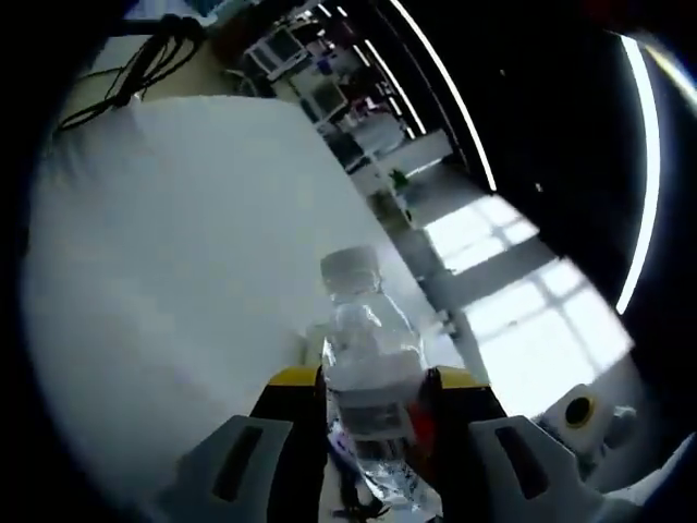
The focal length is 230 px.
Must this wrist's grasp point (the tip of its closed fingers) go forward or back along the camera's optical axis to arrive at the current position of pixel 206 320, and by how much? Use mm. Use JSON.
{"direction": "forward", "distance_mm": 50}

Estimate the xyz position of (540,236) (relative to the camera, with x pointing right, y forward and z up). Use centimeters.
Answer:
(275.0, 299.5, 50.7)

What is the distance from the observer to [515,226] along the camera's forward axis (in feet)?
11.266

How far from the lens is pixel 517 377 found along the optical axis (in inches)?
78.85

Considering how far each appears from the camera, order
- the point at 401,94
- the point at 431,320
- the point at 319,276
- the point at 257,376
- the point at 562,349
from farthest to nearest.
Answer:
the point at 401,94 → the point at 562,349 → the point at 431,320 → the point at 319,276 → the point at 257,376

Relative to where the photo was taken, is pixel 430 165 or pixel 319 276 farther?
pixel 430 165

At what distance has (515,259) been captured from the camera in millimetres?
3029

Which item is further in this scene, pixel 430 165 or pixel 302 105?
pixel 430 165

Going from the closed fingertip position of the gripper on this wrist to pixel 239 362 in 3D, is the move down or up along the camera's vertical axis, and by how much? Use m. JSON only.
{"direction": "down", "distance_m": 0.042}

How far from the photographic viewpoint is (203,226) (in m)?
0.210

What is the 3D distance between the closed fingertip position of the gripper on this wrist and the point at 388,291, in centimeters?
63.3

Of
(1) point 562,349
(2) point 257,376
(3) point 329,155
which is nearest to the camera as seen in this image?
(2) point 257,376

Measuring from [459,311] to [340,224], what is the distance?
110.94 inches

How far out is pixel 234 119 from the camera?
0.330 metres

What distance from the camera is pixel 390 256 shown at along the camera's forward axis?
1038 mm

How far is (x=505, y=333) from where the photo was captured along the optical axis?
8.003 ft

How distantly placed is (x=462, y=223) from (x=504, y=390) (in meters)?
3.116

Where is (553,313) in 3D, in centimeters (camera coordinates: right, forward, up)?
(229.6, 220.0, -56.4)

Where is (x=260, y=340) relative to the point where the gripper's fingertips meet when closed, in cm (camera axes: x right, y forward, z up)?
(-12.0, 10.3, -3.0)

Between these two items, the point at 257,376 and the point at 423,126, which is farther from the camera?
the point at 423,126

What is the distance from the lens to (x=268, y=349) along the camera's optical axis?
0.231 m

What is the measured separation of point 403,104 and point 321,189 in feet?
18.671

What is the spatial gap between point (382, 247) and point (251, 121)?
724mm

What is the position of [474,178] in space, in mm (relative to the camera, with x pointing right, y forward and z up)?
(2553, 5016, 2227)

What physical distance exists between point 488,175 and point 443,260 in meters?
2.027

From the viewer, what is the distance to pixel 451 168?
586.2 cm

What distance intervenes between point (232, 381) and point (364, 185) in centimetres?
323.2
